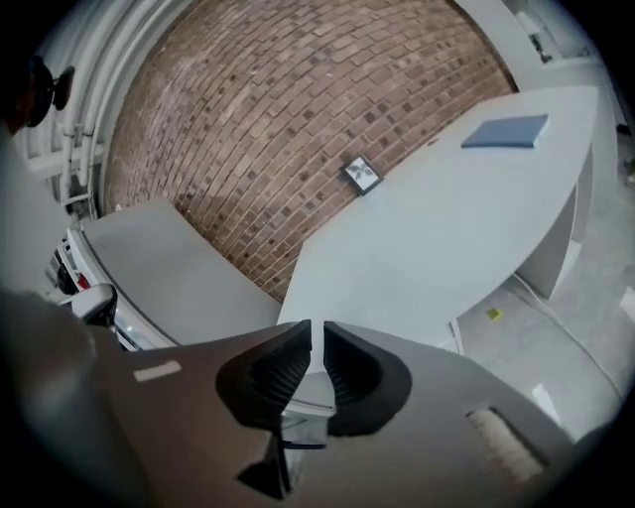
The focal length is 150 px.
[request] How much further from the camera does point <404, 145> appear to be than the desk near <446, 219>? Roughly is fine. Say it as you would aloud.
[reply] Thirty-two centimetres.
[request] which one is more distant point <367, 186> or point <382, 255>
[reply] Point <367, 186>.
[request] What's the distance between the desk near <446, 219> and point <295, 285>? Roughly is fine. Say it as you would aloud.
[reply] Forty centimetres.
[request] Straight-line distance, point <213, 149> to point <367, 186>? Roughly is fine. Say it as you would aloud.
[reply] Seventy-three centimetres.
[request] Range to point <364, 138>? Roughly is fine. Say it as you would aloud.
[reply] Fifty-two centimetres.
